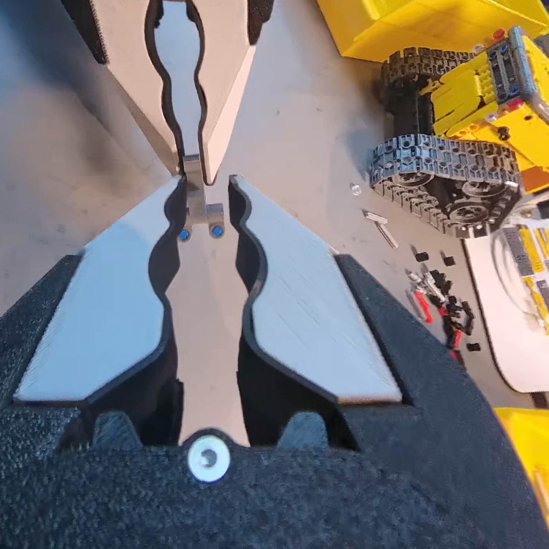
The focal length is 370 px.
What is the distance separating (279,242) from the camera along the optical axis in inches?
3.99

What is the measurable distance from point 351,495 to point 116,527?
0.097 feet

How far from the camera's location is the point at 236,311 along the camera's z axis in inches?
8.67

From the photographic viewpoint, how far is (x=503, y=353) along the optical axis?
39.0 cm

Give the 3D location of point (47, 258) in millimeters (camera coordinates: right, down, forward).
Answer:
(-105, -8, 159)

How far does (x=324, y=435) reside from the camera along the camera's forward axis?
0.212 ft

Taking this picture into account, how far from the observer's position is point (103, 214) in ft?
0.588

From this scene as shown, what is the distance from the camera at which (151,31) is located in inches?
5.41

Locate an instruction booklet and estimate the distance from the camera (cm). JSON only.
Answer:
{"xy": [543, 282], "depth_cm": 46.4}

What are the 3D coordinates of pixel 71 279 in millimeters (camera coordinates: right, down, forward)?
(-48, 1, 82)

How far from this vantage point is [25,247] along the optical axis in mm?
153

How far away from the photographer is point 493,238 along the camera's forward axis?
43.8 cm

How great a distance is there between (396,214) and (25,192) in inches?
11.52

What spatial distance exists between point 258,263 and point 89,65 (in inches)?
7.14
